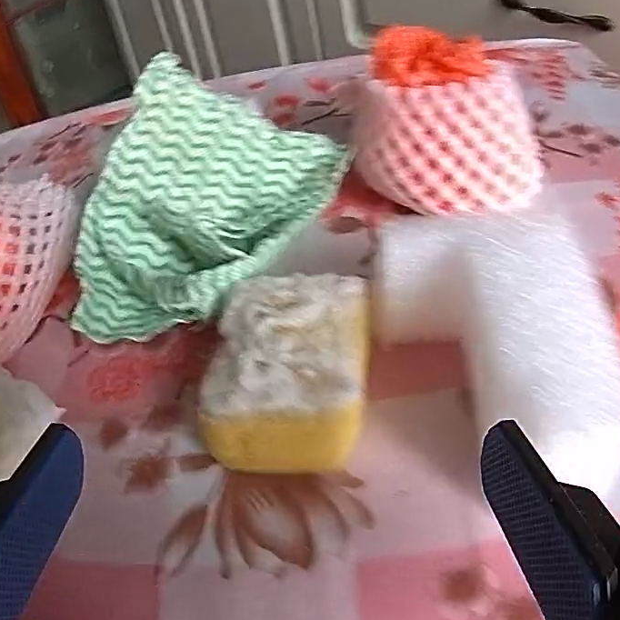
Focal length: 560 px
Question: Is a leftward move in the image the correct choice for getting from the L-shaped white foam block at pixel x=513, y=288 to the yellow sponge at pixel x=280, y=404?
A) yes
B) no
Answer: A)

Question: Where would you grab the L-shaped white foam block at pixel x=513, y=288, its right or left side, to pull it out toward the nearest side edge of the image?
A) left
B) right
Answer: B)

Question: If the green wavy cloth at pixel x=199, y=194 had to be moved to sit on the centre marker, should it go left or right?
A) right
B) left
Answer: A)

